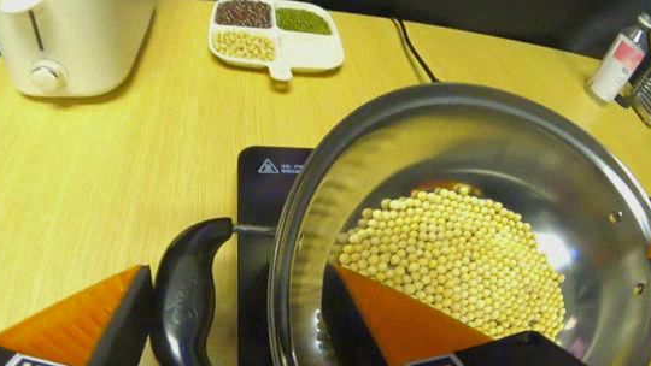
> Is the black induction cooktop at (267, 170) nearer than 40 cm to the camera or not?
Yep
> What is the depth value of the spot at (203, 17)? In cm, please.
40.2
> Guess how far the spot at (56, 184) is from the lens. In cm, please.
23.5
> Estimate the camera's range to the spot at (154, 16). In cm, please.
38.4
